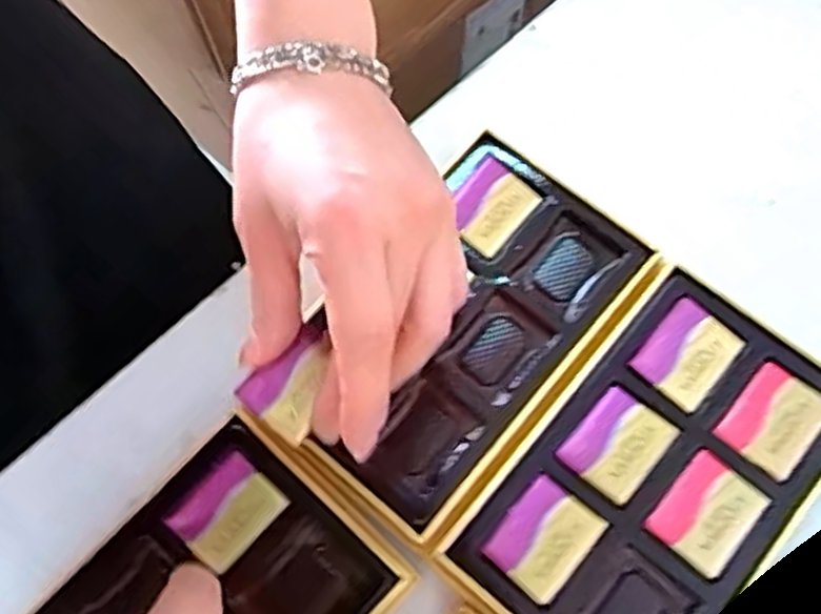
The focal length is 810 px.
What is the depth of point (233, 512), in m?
0.323
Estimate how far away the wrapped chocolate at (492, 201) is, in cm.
36.5
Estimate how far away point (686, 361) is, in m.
0.334
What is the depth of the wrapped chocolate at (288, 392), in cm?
30.6
